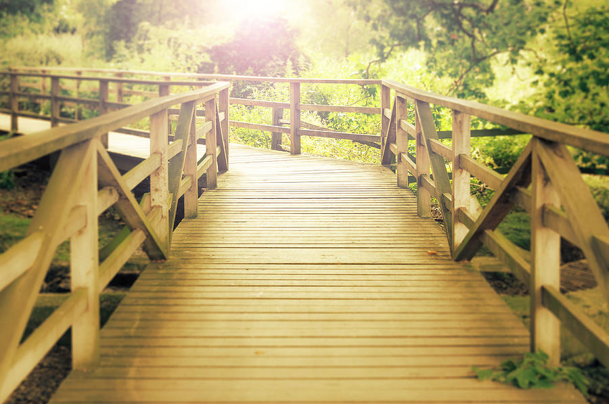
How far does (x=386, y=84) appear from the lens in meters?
5.50

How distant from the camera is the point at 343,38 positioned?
2753cm

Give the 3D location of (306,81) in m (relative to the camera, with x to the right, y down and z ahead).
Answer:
(0.03, -1.51, 7.13)

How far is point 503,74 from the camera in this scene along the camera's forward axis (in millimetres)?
12625

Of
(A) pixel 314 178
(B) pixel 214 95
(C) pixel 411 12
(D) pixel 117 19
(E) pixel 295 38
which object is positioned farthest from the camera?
(D) pixel 117 19

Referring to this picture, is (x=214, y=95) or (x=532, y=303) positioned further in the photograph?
(x=214, y=95)

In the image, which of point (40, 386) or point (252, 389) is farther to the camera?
point (40, 386)

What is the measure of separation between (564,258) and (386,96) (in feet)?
8.35

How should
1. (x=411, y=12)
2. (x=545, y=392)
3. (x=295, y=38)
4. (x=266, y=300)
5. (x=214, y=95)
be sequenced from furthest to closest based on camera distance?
1. (x=295, y=38)
2. (x=411, y=12)
3. (x=214, y=95)
4. (x=266, y=300)
5. (x=545, y=392)

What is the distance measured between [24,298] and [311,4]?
28.9 meters

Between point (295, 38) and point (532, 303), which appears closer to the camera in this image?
point (532, 303)

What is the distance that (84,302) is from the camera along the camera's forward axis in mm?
2037

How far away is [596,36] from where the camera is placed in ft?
24.7

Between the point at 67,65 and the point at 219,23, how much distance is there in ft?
21.1

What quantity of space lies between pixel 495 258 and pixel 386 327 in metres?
2.30

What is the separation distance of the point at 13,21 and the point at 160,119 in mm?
19521

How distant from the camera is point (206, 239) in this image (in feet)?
12.4

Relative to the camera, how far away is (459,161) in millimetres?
3295

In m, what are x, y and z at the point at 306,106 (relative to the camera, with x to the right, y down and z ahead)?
(0.03, -1.26, 7.55)

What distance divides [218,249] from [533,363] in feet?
6.71

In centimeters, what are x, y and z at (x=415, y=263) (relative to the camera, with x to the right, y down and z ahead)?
(65, 36, 333)

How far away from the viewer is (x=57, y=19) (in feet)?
70.5

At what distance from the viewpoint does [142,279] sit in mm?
3033
